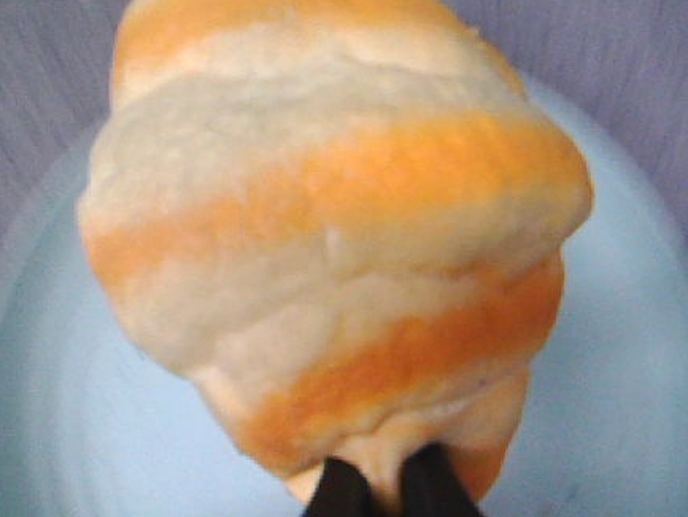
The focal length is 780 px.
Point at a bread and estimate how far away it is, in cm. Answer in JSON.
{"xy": [329, 209], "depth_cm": 10.9}
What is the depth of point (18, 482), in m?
0.22
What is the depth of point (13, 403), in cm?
22.7
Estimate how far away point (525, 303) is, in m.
0.12
